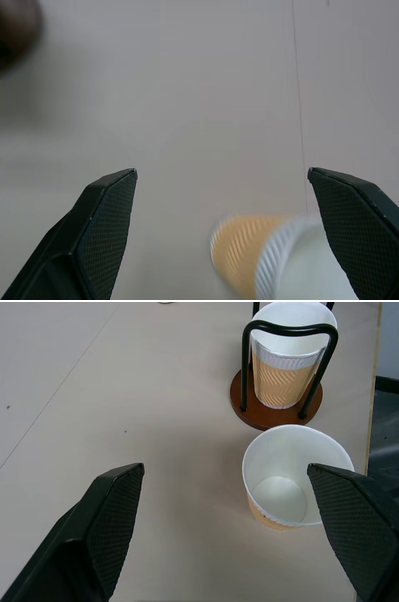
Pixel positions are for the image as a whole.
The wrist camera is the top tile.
the spot at pixel (41, 240) depth (from camera) (millimetres) = 61
the spot at pixel (101, 220) camera distance (millimetres) = 68
estimated depth of the spot at pixel (90, 251) (millimetres) = 62
the spot at pixel (106, 287)/the spot at pixel (229, 255) farther from lens = spot at pixel (229, 255)
farthest of the spot at pixel (338, 180) and the spot at pixel (298, 32) = spot at pixel (298, 32)
